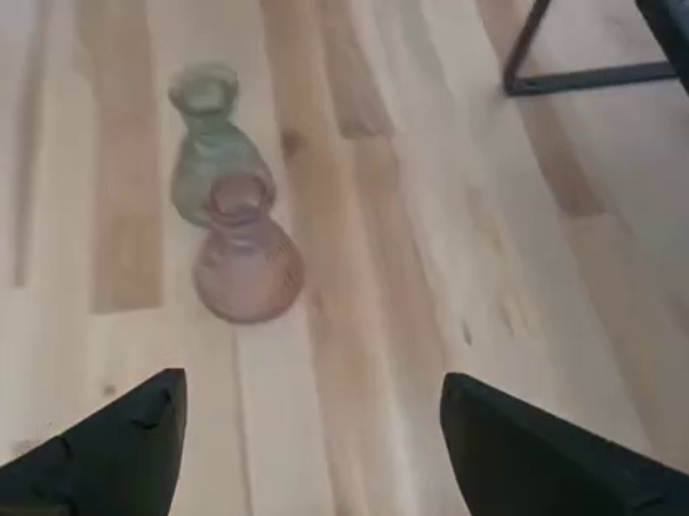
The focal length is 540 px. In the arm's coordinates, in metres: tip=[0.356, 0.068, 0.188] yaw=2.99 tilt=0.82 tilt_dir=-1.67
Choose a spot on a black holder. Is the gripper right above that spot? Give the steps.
Black holder: at (653, 72)
Where the gripper would land: (304, 502)
Error right in the picture: about 0.269 m
Error up in the picture: about 0.303 m
Picture right, in the arm's axes = (cos(yaw), sin(yaw)) = (cos(2.99), sin(2.99)) = (-0.989, 0.151)
Picture up, in the arm's axes = (-sin(yaw), cos(yaw)) = (-0.151, -0.989)
Move = error right * picture right + error up * picture up = 0.269 * (-0.989, 0.151) + 0.303 * (-0.151, -0.989) = (-0.312, -0.259) m
Target = tip + move = (0.356, 0.068) + (-0.312, -0.259) = (0.044, -0.191) m
Length of the move = sqrt((-0.312)^2 + (-0.259)^2) = 0.405 m
Lined up (within 0.02 m)? 0.405 >= 0.02, so no
